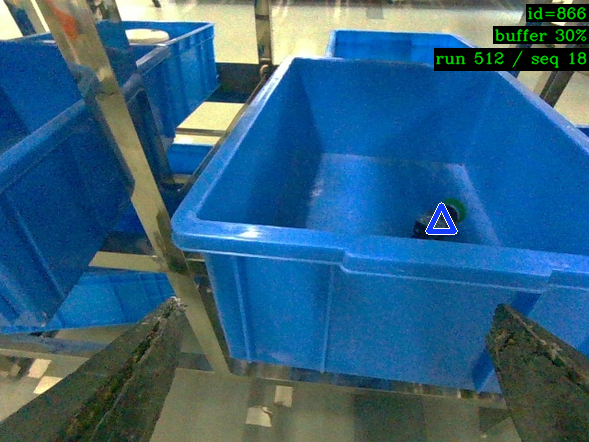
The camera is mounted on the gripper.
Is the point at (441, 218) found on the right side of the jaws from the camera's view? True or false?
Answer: True.
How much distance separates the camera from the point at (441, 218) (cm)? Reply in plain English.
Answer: The distance from the camera to the point at (441, 218) is 48.8 cm.
